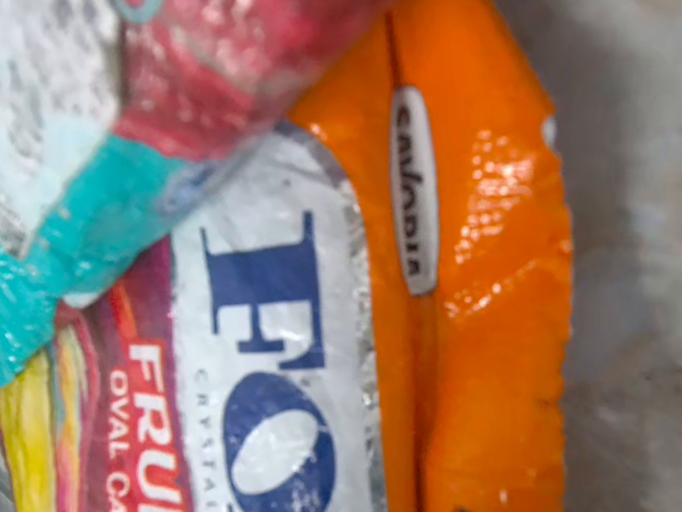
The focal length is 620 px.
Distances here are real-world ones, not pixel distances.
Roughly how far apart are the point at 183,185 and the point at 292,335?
0.019 m

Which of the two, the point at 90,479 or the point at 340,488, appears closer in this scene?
the point at 340,488

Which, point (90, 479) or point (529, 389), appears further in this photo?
point (90, 479)

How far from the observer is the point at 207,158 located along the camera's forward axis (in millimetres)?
65

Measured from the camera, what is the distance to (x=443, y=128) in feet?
0.216

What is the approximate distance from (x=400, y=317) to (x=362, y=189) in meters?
0.013

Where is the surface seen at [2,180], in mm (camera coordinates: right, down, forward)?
(-41, -8, 84)

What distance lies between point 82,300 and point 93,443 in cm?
2.4

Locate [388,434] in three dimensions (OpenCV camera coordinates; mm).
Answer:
(5, 19, 67)

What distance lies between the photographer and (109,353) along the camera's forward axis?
0.325 feet

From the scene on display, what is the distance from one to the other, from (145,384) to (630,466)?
6.8 centimetres

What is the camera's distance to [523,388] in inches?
2.49

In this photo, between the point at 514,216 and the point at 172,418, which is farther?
the point at 172,418

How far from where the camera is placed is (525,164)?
63 millimetres

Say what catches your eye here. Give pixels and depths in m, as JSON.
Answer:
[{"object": "orange packet", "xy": [481, 375], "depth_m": 0.065}]

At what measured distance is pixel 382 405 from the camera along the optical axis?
67mm

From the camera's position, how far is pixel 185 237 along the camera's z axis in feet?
0.265

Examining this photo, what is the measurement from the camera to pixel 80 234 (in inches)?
3.22
